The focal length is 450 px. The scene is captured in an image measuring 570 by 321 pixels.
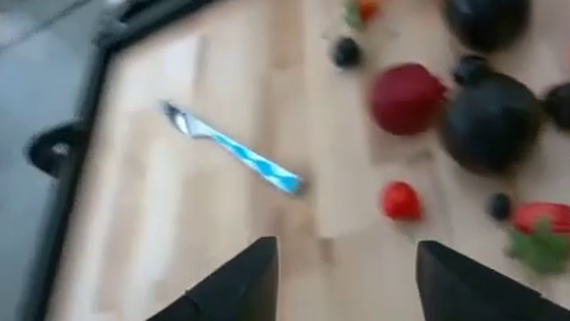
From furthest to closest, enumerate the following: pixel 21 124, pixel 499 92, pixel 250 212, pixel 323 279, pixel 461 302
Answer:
pixel 21 124, pixel 250 212, pixel 323 279, pixel 499 92, pixel 461 302

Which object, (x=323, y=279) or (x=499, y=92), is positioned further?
(x=323, y=279)

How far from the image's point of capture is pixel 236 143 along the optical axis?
392 millimetres

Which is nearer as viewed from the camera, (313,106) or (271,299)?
(271,299)

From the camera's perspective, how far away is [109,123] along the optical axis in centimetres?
51.4

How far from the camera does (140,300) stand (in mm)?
358

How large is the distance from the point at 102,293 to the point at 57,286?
0.06 m

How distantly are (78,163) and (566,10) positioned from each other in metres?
0.47

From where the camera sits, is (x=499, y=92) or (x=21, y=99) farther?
(x=21, y=99)

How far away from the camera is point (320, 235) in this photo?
0.31 m

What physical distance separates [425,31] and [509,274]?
0.646 feet

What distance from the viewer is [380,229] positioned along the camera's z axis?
28.5cm

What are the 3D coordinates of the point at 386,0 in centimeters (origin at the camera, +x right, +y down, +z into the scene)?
(8.6, -13.6, 38.6)

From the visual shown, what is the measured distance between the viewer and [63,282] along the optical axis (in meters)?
0.42

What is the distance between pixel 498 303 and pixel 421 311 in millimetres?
191

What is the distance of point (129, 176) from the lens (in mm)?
447

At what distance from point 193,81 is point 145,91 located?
0.07m

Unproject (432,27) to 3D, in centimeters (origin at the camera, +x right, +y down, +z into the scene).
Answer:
(11.3, -10.2, 34.5)

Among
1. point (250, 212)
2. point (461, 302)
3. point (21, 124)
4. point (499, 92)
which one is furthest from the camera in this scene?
point (21, 124)

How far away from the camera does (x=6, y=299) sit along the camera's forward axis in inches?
73.94

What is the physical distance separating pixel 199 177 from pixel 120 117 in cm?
16.7

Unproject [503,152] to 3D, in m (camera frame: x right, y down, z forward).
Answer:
(0.116, -0.004, 0.235)

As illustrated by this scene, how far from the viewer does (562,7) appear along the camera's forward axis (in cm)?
29.6
